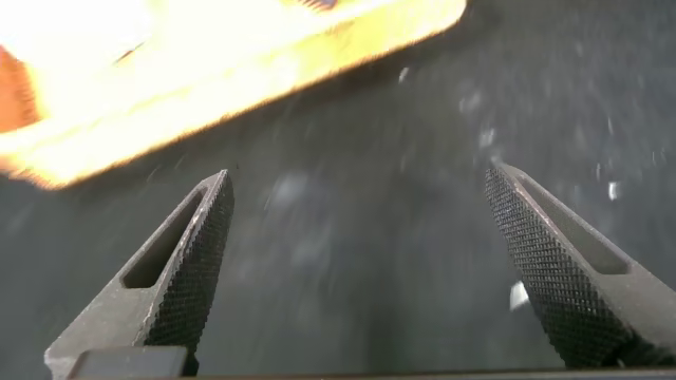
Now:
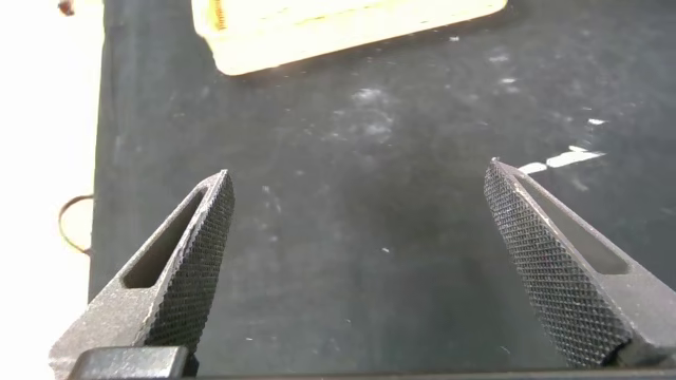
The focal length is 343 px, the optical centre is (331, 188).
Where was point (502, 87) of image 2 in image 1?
[480, 148]
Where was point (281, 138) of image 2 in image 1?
hidden
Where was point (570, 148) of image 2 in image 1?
hidden
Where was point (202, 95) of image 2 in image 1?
[22, 224]
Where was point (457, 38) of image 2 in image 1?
[406, 73]
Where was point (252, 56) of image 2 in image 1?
[89, 154]
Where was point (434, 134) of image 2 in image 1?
[396, 243]
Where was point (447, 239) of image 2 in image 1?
out of view
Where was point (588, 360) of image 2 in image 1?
on the gripper
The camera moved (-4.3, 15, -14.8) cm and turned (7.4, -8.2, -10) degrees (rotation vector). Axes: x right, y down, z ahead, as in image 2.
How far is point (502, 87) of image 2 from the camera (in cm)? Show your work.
Match in image 1: (480, 148)
Lens distortion: small
Corrected for the turn = (480, 148) rotated by (-7.4, 8.2, 10) degrees = (543, 224)
Shift in y = 224 − 87 = 137 px
Pixels from centre = 224 − 188 = 36 px
Depth = (focal length × move down − pixels from centre × move ahead) ÷ shift = (343 × 15 − 36 × (-14.8)) ÷ 137 = (5145 − (-532.8)) ÷ 137 = 5677.8 ÷ 137 = 41.4 cm
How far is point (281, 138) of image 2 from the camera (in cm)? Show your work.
Match in image 1: hidden, so can't triangulate
Depth by eye ≈ 41.6 cm
